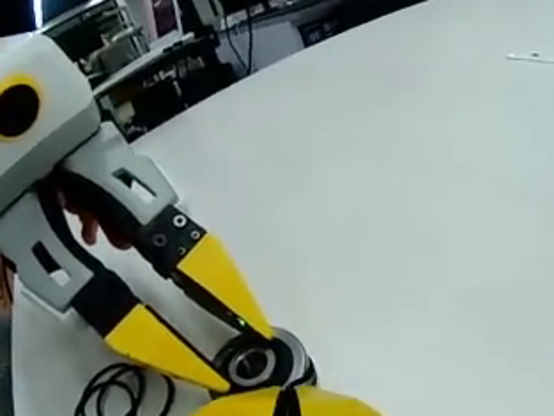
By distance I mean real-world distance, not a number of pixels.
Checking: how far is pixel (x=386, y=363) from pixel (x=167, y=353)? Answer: ~8.5 centimeters.
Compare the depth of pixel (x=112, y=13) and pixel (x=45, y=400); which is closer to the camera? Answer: Pixel (x=45, y=400).
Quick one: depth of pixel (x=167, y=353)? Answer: ~12.6 centimeters.
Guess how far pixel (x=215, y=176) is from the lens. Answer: ~34.5 centimeters.
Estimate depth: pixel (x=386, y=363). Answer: ~13.6 centimeters.
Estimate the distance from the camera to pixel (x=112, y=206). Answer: ~15.4 centimeters.
